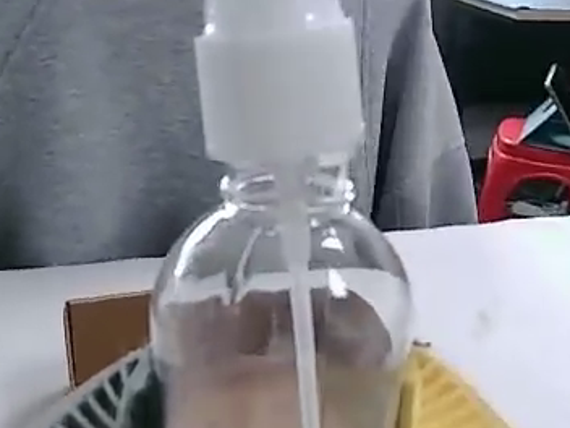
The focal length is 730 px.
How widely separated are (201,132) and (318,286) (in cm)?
40.0

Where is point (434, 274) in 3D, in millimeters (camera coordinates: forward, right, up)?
(487, 98, -40)

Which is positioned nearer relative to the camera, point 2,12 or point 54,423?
point 54,423

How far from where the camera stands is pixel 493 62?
1.868m

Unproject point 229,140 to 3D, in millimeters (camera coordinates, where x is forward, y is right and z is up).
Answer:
(91, -7, 9)

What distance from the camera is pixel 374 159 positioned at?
0.554m

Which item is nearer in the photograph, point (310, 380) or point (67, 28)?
point (310, 380)

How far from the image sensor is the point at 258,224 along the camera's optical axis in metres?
0.093

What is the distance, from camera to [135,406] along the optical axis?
10.1cm

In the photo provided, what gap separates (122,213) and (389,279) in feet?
1.331

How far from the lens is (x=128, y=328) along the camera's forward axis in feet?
1.157

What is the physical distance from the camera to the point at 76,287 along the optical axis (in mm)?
455

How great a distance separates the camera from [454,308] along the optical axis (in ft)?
1.489

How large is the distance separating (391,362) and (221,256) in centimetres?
3.0

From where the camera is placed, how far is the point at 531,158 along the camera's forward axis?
4.589 feet

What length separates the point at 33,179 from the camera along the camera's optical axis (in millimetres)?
460

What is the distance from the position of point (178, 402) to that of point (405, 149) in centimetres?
46.6

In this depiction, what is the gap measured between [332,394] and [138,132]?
39.1cm

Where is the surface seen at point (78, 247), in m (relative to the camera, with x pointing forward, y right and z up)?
(0.485, -0.139, -0.022)

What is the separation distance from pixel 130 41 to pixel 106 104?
42 millimetres
